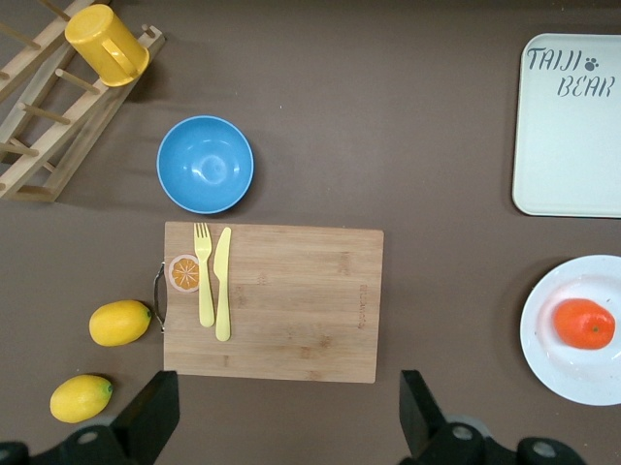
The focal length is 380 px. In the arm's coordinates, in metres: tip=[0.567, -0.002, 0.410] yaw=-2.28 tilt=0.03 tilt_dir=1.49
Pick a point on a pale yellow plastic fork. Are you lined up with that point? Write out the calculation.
Pale yellow plastic fork: at (201, 232)
Going straight down, the gripper lands at: (313, 250)
Gap right in the picture: about -0.166 m
Gap up in the picture: about 0.032 m
Picture right, in the arm's axes = (cos(yaw), sin(yaw)) = (cos(-2.28), sin(-2.28)) = (-0.651, -0.759)
Picture up, in the arm's axes = (-sin(yaw), cos(yaw)) = (0.759, -0.651)
Move = gap right * picture right + gap up * picture up = -0.166 * (-0.651, -0.759) + 0.032 * (0.759, -0.651) = (0.132, 0.105) m
New position = tip + move = (0.567, -0.002) + (0.132, 0.105) = (0.699, 0.103) m
Length of the move = sqrt(0.132^2 + 0.105^2) = 0.169 m
Lined up (within 0.02 m)? 0.169 >= 0.02, so no
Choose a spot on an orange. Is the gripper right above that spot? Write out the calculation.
Orange: at (184, 265)
Going straight down, the gripper lands at: (313, 250)
Gap right in the picture: about -0.193 m
Gap up in the picture: about -0.019 m
Picture right, in the arm's axes = (cos(yaw), sin(yaw)) = (cos(-2.28), sin(-2.28)) = (-0.651, -0.759)
Picture up, in the arm's axes = (-sin(yaw), cos(yaw)) = (0.759, -0.651)
Move = gap right * picture right + gap up * picture up = -0.193 * (-0.651, -0.759) + (-0.019) * (0.759, -0.651) = (0.111, 0.159) m
New position = tip + move = (0.567, -0.002) + (0.111, 0.159) = (0.678, 0.157) m
Length of the move = sqrt(0.111^2 + 0.159^2) = 0.194 m
Lined up (within 0.02 m)? 0.194 >= 0.02, so no
